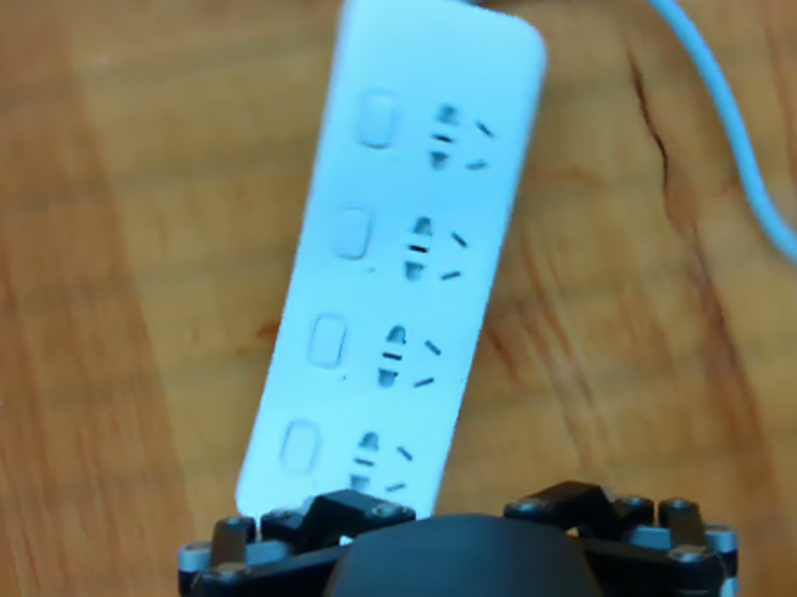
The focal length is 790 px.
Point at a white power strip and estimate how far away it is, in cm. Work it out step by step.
Position in the image: (436, 79)
Edges: (300, 244), (490, 286)
Size in pixels = √((490 − 300)² + (286 − 244)²) = 195 px
Real size ≈ 7.3 cm
Depth = focal length × real size / size in pixels = 790 × 7.3 / 195 = 29.6 cm
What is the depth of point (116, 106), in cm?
30.9
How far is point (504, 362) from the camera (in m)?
0.34
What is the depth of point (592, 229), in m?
0.33
